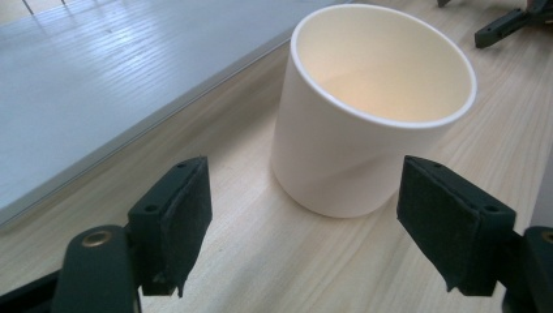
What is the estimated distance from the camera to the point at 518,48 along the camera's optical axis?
1.009 feet

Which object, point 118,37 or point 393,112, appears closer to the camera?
point 393,112

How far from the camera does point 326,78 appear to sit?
0.178 m

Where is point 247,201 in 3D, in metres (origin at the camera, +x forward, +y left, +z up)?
(0.174, 0.018, -0.027)

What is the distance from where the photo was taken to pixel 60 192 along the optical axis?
16.4cm

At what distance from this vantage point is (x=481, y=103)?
250 millimetres

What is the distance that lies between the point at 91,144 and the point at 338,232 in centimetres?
15.8

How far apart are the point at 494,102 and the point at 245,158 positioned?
0.760 ft

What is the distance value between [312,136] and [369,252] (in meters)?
0.085

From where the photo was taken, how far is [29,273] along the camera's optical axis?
0.458 ft

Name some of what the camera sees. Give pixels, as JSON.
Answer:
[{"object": "mug", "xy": [372, 111]}]

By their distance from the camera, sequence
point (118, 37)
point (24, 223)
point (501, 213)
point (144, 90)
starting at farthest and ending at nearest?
point (118, 37)
point (144, 90)
point (24, 223)
point (501, 213)

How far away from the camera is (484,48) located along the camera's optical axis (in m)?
0.301

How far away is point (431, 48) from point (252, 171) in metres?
0.122

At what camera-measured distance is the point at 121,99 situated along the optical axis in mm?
191

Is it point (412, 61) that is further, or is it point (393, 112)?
point (393, 112)

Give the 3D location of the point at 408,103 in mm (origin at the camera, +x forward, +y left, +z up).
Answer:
(163, -76, 31)

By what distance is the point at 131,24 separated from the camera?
0.781 ft
